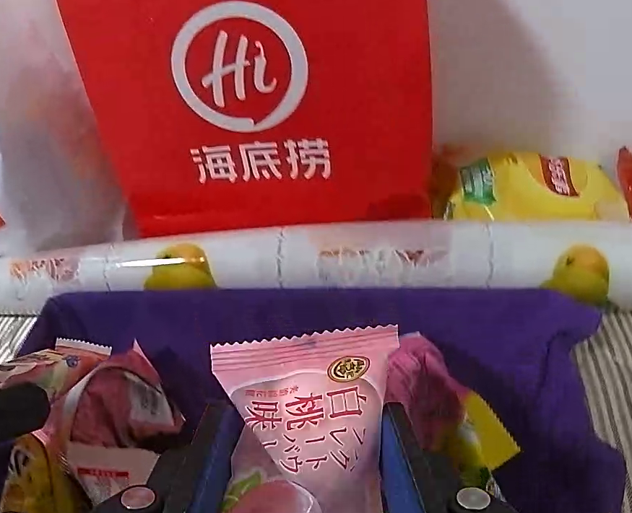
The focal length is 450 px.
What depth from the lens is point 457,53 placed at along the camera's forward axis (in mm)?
329

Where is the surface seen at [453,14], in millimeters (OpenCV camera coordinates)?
(111, -198, 309)

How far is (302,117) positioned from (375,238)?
0.281ft

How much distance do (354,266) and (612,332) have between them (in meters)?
0.184

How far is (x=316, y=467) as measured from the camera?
96 mm

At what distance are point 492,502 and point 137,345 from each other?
23.9 centimetres

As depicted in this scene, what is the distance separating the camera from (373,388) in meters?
0.109

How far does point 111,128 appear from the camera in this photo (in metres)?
0.282

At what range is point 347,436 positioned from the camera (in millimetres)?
101

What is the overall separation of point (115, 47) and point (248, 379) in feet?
0.777

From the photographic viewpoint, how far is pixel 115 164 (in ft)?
0.992

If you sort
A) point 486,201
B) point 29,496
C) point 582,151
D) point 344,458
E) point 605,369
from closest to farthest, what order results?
point 344,458 < point 29,496 < point 605,369 < point 486,201 < point 582,151

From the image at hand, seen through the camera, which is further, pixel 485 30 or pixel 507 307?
pixel 485 30

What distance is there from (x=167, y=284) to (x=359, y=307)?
0.400ft

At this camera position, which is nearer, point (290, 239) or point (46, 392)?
point (46, 392)

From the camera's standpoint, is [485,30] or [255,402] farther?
[485,30]

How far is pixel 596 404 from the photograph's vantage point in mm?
211

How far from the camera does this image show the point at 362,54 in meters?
0.233

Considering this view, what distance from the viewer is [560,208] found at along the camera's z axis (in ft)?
0.963

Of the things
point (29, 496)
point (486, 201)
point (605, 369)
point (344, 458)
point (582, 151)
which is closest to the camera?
point (344, 458)

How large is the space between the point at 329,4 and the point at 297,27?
0.022m

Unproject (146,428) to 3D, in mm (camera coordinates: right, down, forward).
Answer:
(-86, 86, 201)

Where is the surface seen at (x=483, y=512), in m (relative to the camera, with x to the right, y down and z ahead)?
(0.032, 0.047, 0.069)
